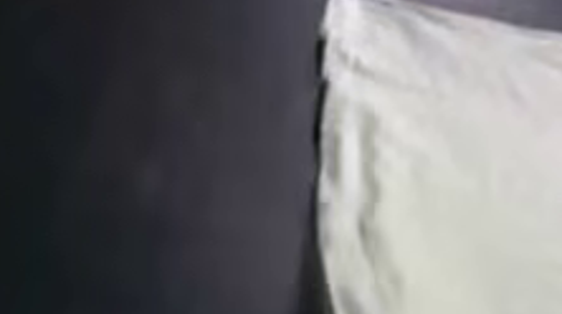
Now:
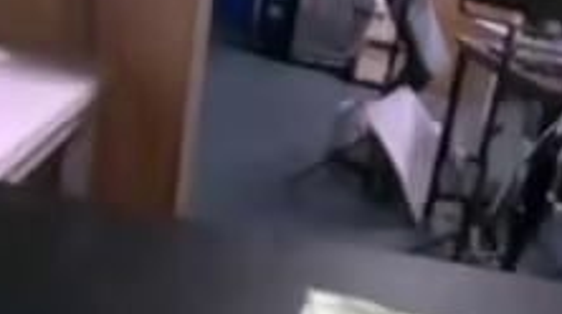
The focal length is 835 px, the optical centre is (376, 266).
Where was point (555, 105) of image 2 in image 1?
out of view
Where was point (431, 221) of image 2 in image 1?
out of view
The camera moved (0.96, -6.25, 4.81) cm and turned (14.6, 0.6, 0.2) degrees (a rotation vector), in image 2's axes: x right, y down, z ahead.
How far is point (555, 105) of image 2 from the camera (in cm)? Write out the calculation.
Same point in image 1: out of view, so can't triangulate
Estimated depth ≈ 231.9 cm
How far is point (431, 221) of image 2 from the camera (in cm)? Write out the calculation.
Same point in image 1: out of view, so can't triangulate
Estimated depth ≈ 348.4 cm
